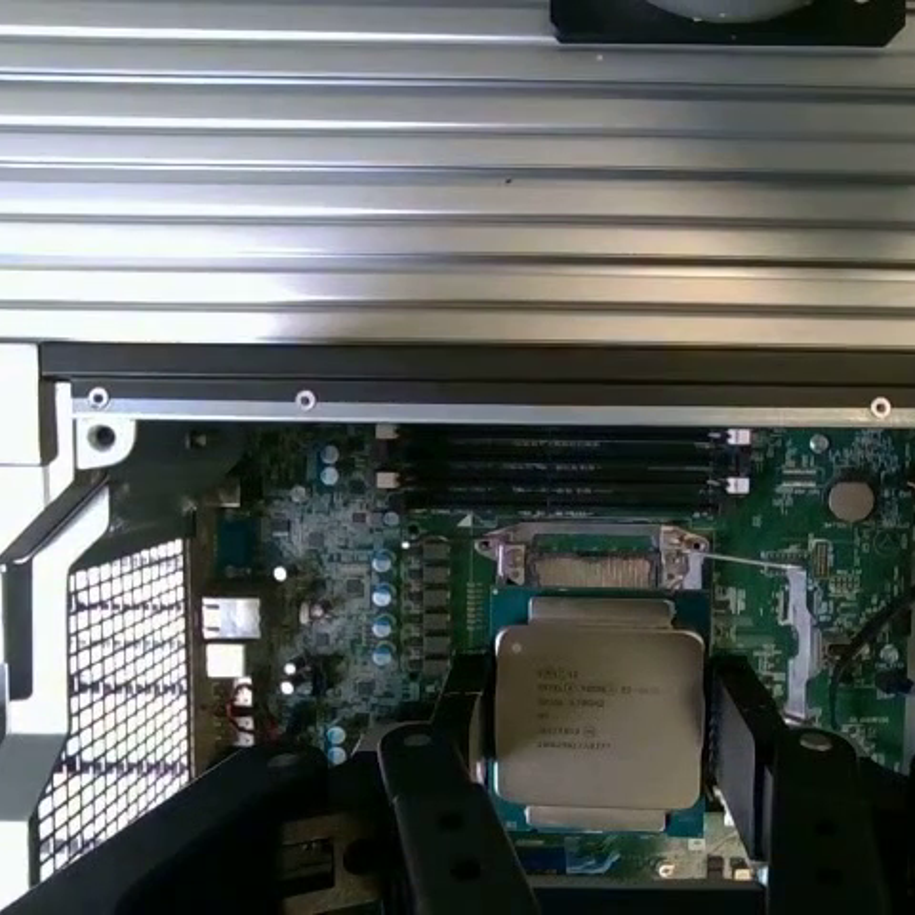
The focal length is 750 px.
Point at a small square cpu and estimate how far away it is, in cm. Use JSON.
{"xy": [599, 681], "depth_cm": 14.0}
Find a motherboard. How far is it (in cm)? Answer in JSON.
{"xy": [391, 548], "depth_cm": 33.4}
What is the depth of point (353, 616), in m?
0.34
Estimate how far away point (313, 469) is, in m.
0.33
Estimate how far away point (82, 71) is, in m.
0.34
